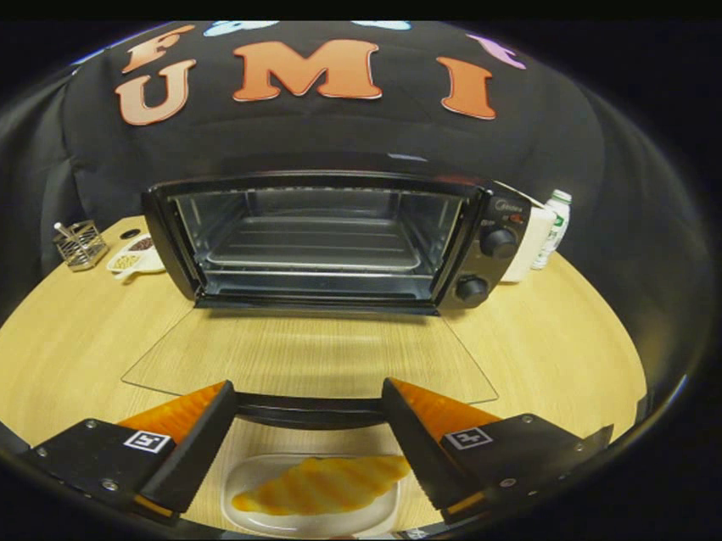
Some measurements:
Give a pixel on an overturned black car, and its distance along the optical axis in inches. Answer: The camera can't see the overturned black car from here.
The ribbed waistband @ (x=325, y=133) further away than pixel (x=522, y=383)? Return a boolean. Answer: I don't see the ribbed waistband anywhere in the frame.
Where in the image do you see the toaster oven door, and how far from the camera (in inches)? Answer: (x=310, y=352), 11.8 inches
